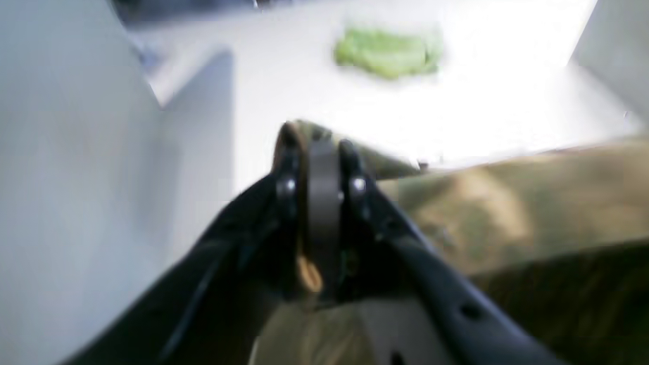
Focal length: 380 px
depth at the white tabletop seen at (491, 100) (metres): 0.756
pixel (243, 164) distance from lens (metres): 0.723
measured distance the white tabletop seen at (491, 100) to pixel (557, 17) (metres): 0.362
